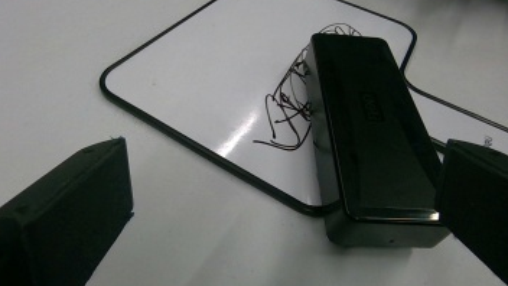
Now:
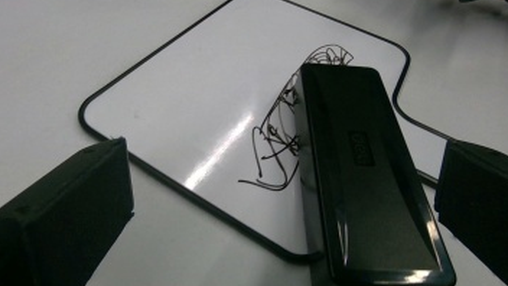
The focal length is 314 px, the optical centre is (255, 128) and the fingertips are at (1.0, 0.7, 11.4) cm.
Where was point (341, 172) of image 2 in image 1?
[352, 126]
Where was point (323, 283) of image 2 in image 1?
[339, 225]
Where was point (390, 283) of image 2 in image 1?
[401, 220]
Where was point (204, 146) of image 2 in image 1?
[219, 111]
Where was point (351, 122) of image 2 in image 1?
[361, 84]
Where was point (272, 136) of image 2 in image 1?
[284, 103]
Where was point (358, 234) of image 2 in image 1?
[370, 178]
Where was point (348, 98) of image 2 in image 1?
[358, 64]
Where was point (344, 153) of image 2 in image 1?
[355, 110]
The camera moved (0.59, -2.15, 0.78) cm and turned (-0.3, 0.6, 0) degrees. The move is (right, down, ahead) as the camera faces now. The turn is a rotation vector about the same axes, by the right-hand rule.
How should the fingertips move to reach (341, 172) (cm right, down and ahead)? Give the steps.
In image 1: (352, 126)
Lens distortion: small
With the camera's turn undone = (352, 126) rotated by (0.3, -0.6, 0) degrees = (348, 124)
Parallax in y = 124 - 172 = -48 px
Pixels from centre = 124 - 128 = -4 px
Depth = (focal length * move down - pixels from centre * move ahead) / parallax = (314 * (-2.15) - (-4) * 0.78) / (-48) = (-675.1 - (-3.12)) / (-48) = -671.98 / (-48) = 14.0 cm
Right of the camera = (x - centre x) * depth / focal length = (341 - 255) * 14.0 / 314 = 3.8 cm
Down from the camera = (y - centre y) * depth / focal length = (172 - 128) * 14.0 / 314 = 2.0 cm
From the fingertips = (right, down, depth) - fingertips = (3.8, 2.0, 14.0) - (1.0, 0.7, 11.4) = (2.8, 1.3, 2.6) cm
Between the fingers? no
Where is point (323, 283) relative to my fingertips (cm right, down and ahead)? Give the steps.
In image 1: (339, 225)
Lens distortion: small
With the camera's turn undone = (339, 225) rotated by (0.3, -0.6, 0) degrees = (335, 223)
Parallax in y = 223 - 283 = -60 px
Pixels from centre = 223 - 128 = 95 px
Depth = (focal length * move down - pixels from centre * move ahead) / parallax = (314 * (-2.15) - 95 * 0.78) / (-60) = (-675.1 - 74.1) / (-60) = -749.2 / (-60) = 12.5 cm
Right of the camera = (x - centre x) * depth / focal length = (323 - 255) * 12.5 / 314 = 2.7 cm
Down from the camera = (y - centre y) * depth / focal length = (283 - 128) * 12.5 / 314 = 6.2 cm
From the fingertips = (right, down, depth) - fingertips = (2.7, 6.2, 12.5) - (1.0, 0.7, 11.4) = (1.7, 5.5, 1.1) cm
Between the fingers? no
